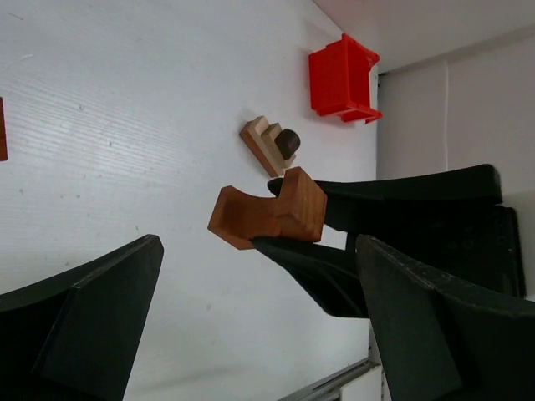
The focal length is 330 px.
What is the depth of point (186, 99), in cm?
39.3
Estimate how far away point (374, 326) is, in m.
0.128
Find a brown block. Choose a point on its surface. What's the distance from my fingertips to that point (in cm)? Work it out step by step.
Where the fingertips would meet: at (257, 240), depth ≈ 14.9 cm
Brown block: at (242, 217), depth ≈ 18.3 cm
Forward = object depth - fingertip depth = 18.3 - 14.9 = 3.4 cm
Right of the fingertips ≈ -0.9 cm
Down from the fingertips ≈ -0.9 cm
Distance = √(forward² + right² + down²) = √(3.4² + (-0.9)² + (-0.9)²) = 3.6 cm
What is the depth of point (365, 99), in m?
0.665
